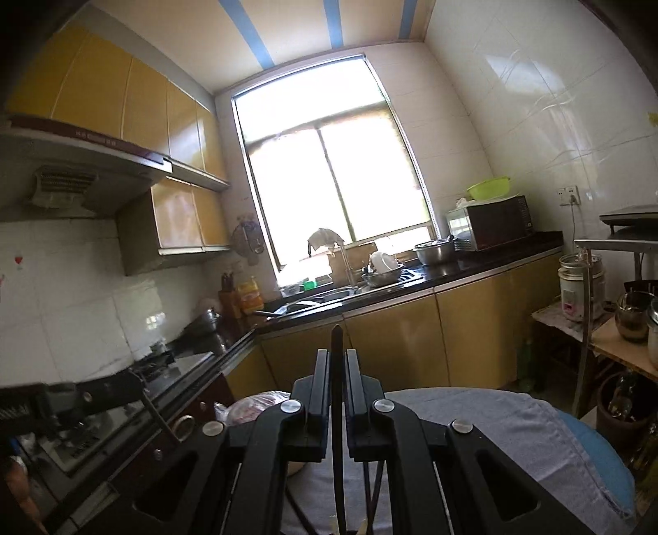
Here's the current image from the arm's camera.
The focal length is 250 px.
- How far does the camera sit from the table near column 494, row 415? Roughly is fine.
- The depth is 0.40 meters.
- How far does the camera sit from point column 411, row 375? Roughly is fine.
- The depth is 1.13 meters.
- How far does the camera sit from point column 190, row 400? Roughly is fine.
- The depth is 0.61 meters.
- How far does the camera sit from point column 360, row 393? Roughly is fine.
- The depth is 0.09 meters.
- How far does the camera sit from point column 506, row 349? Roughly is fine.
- The depth is 1.06 meters.
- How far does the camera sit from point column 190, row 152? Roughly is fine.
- The depth is 1.13 meters.
